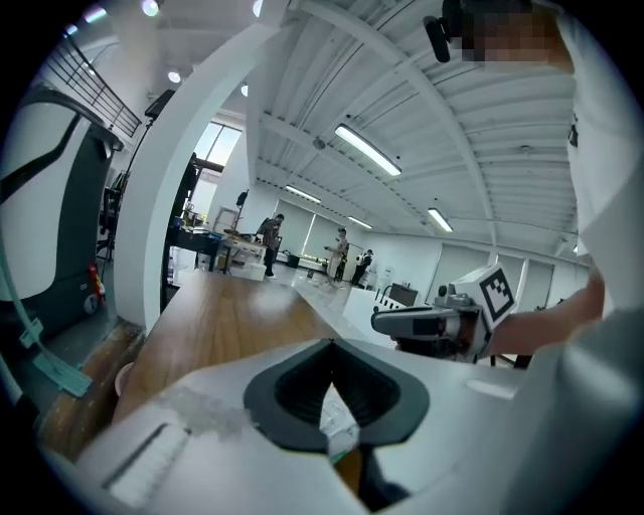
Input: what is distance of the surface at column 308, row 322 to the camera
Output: About 60.7 centimeters.
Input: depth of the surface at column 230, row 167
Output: Its depth is about 448.1 centimeters.
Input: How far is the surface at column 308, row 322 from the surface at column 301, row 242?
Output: Around 488.5 centimeters, point to point.
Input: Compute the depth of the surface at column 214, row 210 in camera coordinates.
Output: Approximately 460.8 centimeters.
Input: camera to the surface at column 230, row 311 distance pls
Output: Looks like 47.6 centimeters.
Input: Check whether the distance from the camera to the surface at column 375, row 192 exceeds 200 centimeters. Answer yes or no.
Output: Yes
